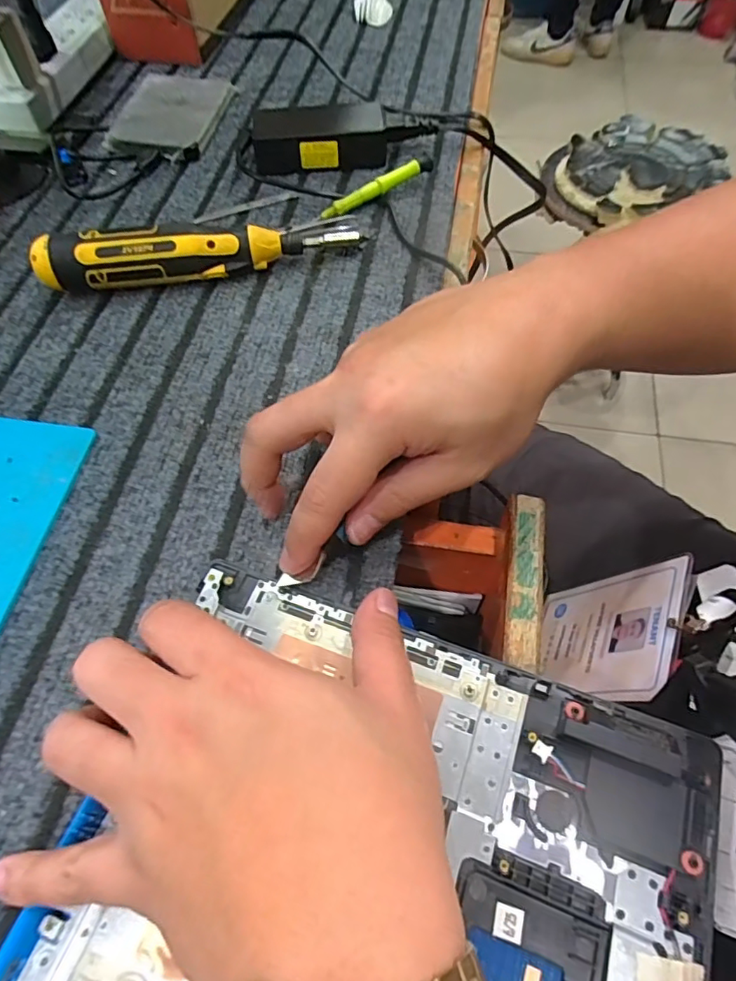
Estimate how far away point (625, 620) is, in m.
0.356
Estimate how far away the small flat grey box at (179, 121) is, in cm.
48.6
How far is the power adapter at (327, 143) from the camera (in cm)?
44.8
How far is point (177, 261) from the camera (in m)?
0.362
